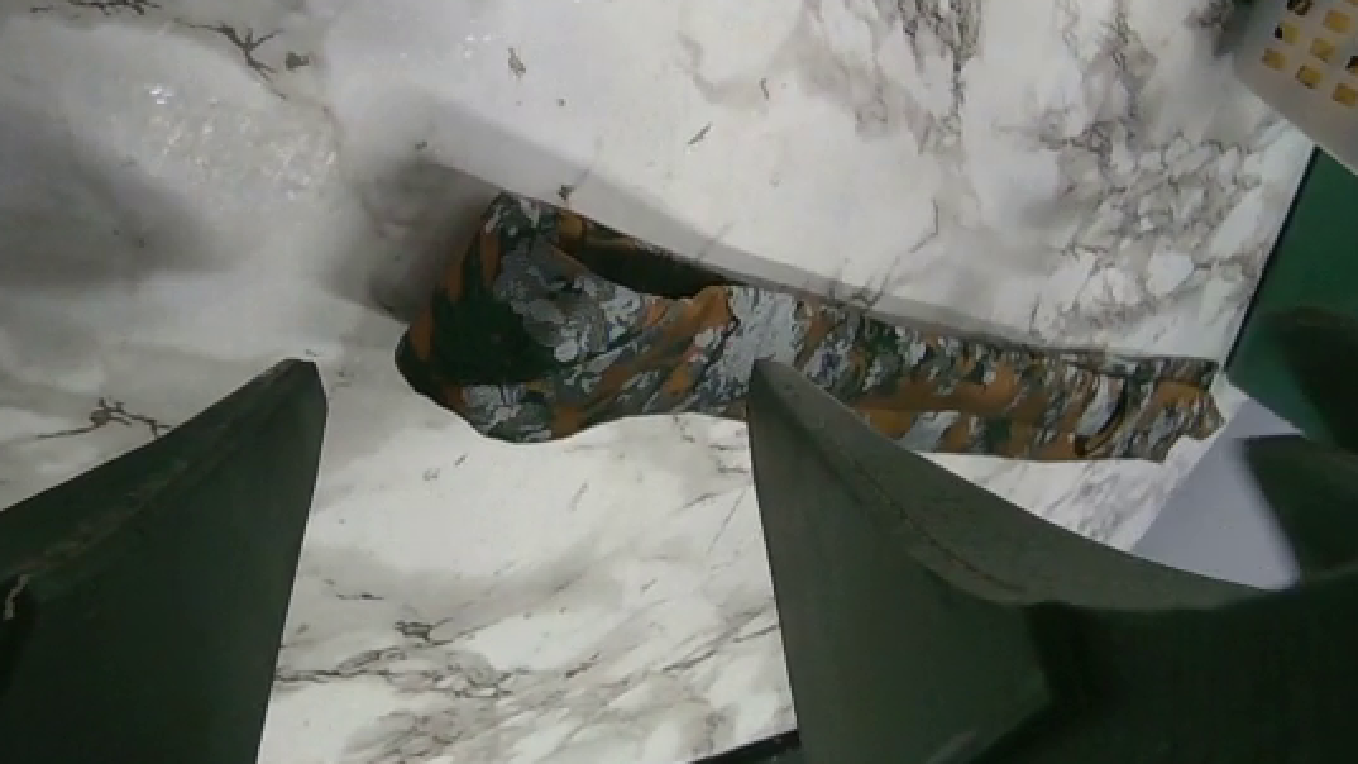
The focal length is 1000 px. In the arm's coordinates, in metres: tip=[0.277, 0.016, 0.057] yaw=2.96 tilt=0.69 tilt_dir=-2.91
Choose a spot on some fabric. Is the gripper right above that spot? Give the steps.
Fabric: pixel (562, 327)
Where the gripper would land: (388, 245)
Error right in the image ≈ 0.015 m
Error up in the image ≈ -0.005 m
Image right, in the arm's axes = (cos(yaw), sin(yaw)) = (cos(2.96), sin(2.96)) = (-0.984, 0.181)
Image up, in the arm's axes = (-sin(yaw), cos(yaw)) = (-0.181, -0.984)
Move = error right · image right + error up · image up = 0.015 · (-0.984, 0.181) + (-0.005) · (-0.181, -0.984) = (-0.014, 0.008) m
Target = tip + move = (0.277, 0.016) + (-0.014, 0.008) = (0.263, 0.024) m
Length of the move = √((-0.014)² + 0.008²) = 0.016 m
Lined up (within 0.02 m)? 0.016 < 0.02, so yes
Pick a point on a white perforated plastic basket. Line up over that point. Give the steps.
White perforated plastic basket: pixel (1311, 36)
Where the gripper would land: (388, 245)
Error right in the image ≈ 0.333 m
Error up in the image ≈ -0.031 m (measured parallel to the ground, though from here the point appears above the landing spot)
Image right, in the arm's axes = (cos(yaw), sin(yaw)) = (cos(2.96), sin(2.96)) = (-0.984, 0.181)
Image up, in the arm's axes = (-sin(yaw), cos(yaw)) = (-0.181, -0.984)
Move = error right · image right + error up · image up = 0.333 · (-0.984, 0.181) + (-0.031) · (-0.181, -0.984) = (-0.322, 0.091) m
Target = tip + move = (0.277, 0.016) + (-0.322, 0.091) = (-0.045, 0.107) m
Length of the move = √((-0.322)² + 0.091²) = 0.335 m
Lined up before the move (within 0.02 m)? 0.335 ≥ 0.02, so no
